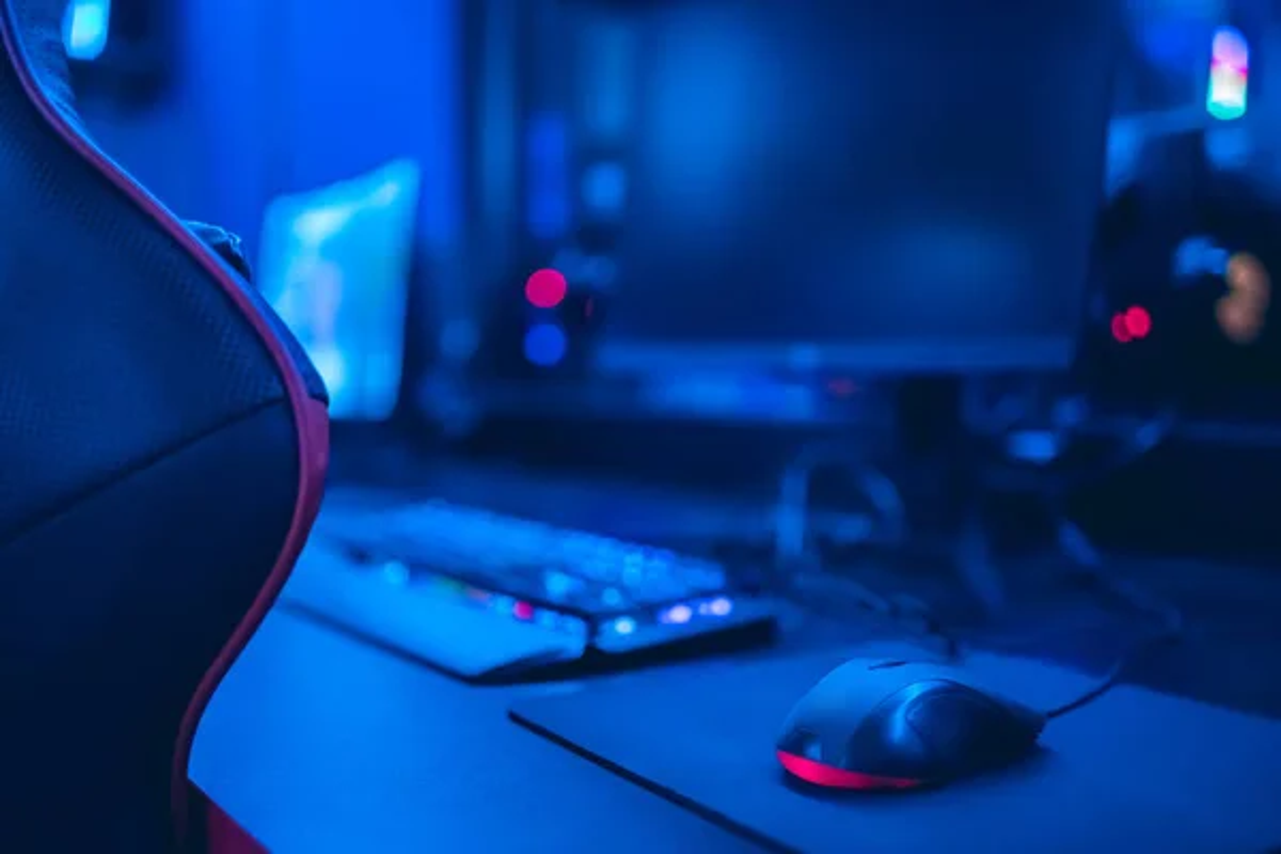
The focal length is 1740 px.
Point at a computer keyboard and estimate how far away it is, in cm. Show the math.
Pixel: (509, 588)
Edges: (299, 571), (773, 613)
Size in pixels = sqrt((773 - 299)^2 + (613 - 571)^2) = 476 px
Actual size: about 28.9 cm
Depth = focal length * actual size / size in pixels = 1740 * 28.9 / 476 = 105.6 cm
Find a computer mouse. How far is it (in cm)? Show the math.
Pixel: (902, 729)
Edges: (780, 737), (1045, 722)
Size in pixels = sqrt((1045 - 780)^2 + (737 - 722)^2) = 265 px
Actual size: about 11.9 cm
Depth = focal length * actual size / size in pixels = 1740 * 11.9 / 265 = 78.1 cm
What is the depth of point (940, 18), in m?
1.24
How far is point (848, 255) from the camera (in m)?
1.28
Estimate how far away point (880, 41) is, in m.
1.27
